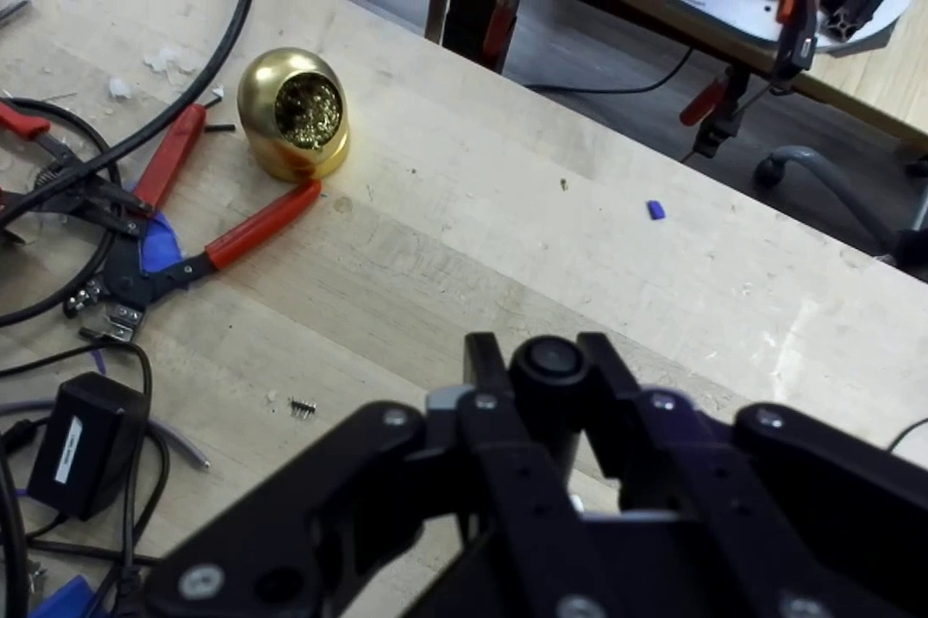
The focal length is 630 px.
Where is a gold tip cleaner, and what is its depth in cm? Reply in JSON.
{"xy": [296, 112], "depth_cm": 38.3}
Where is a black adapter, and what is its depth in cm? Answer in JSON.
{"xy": [89, 444], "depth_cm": 33.4}
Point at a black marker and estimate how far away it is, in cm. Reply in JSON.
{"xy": [553, 366], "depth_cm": 14.5}
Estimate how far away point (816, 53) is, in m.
0.550
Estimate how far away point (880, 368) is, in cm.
42.1
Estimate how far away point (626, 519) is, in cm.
9.7
